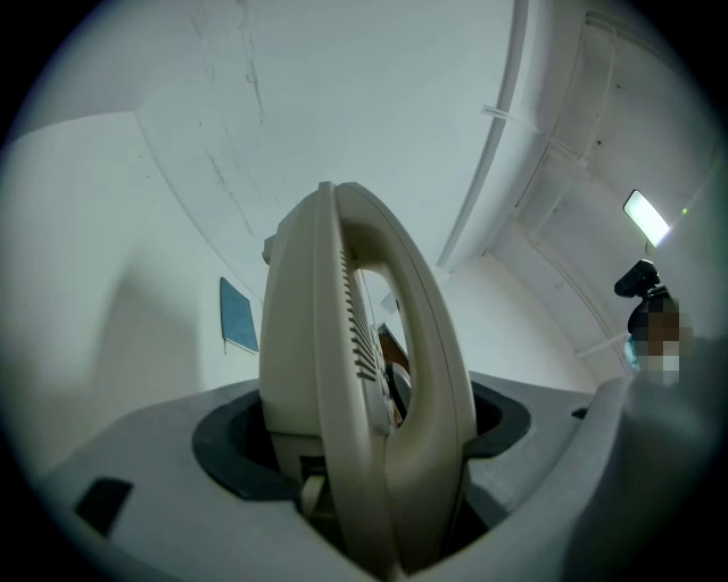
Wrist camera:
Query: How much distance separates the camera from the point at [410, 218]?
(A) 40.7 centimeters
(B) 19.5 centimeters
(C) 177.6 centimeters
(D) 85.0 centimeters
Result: (D)
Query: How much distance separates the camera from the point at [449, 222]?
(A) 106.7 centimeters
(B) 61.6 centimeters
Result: (A)
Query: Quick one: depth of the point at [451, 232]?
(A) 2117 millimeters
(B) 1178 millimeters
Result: (B)
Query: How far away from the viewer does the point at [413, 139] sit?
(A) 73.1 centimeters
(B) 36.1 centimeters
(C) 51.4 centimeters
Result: (C)
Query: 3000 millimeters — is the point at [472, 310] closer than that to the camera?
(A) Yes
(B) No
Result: (A)
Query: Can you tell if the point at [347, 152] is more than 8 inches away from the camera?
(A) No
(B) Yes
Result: (B)
